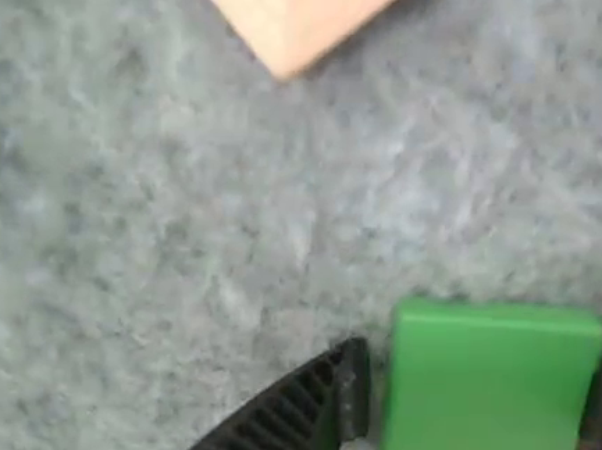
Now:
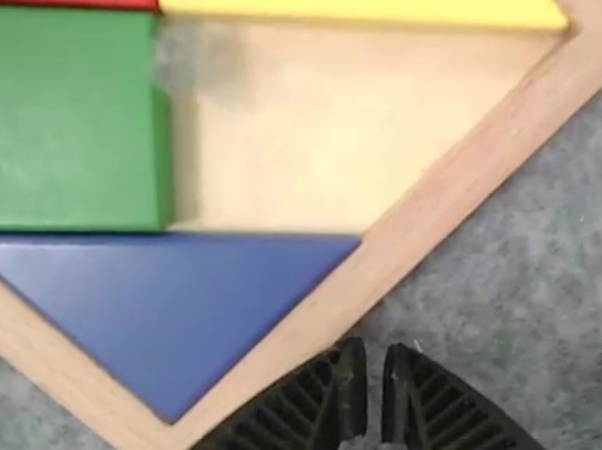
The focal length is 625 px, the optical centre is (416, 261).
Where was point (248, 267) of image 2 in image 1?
out of view
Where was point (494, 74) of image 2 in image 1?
out of view
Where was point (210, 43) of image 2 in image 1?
out of view
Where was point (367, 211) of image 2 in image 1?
out of view
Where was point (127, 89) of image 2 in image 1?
out of view
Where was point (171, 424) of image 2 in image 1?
out of view
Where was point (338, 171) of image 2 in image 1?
out of view
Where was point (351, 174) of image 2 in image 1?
out of view
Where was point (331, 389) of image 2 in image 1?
on the gripper
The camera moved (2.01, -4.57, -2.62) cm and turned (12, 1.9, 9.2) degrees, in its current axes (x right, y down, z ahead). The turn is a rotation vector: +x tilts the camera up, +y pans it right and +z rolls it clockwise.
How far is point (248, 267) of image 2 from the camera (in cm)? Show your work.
In image 1: out of view, so can't triangulate
Depth: about 11.2 cm
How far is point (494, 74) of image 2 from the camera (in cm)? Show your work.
In image 1: out of view, so can't triangulate
Depth: about 11.7 cm
